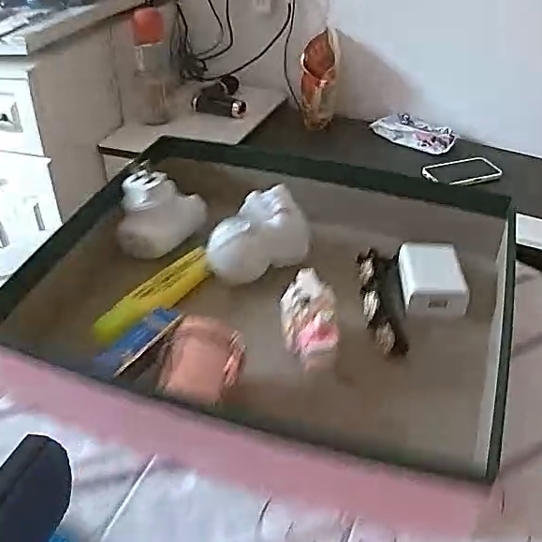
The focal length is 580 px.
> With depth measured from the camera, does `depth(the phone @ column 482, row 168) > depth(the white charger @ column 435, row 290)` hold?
Yes.
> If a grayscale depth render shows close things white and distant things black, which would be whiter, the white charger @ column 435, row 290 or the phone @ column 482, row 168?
The white charger.
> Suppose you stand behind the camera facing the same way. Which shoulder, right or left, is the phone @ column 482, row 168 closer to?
Right.
